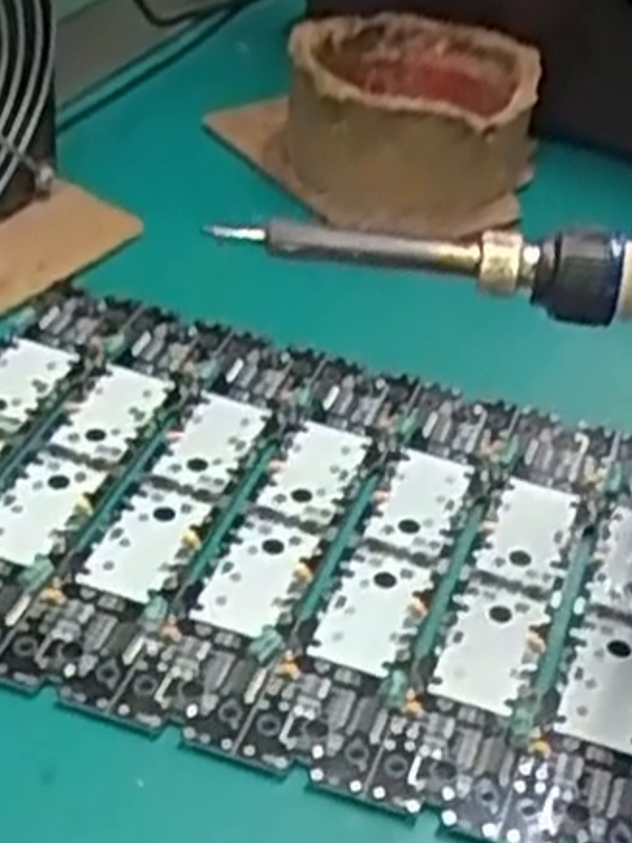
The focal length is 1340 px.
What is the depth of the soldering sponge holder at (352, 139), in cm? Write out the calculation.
Endpoints: (205, 124), (531, 124)
Physical span ~ 11.5 cm
Span in pixels = 531 - 205 = 326 px
Distance = focal length * physical span / span in pixels = 1340 * 11.5 / 326 = 47.3 cm
